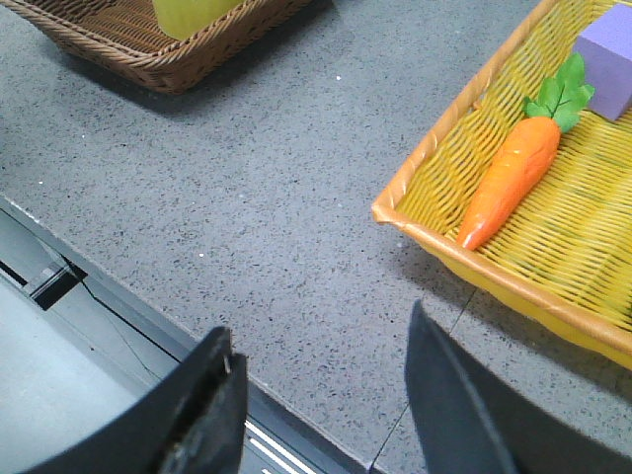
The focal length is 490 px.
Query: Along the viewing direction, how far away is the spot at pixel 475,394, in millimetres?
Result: Roughly 79 mm from the viewpoint.
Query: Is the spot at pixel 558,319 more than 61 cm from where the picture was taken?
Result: no
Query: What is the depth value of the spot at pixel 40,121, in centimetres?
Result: The camera is 46 cm from the spot at pixel 40,121.
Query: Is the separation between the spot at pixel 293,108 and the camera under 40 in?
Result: yes
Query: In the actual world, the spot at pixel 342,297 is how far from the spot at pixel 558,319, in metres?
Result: Close to 0.13 m.
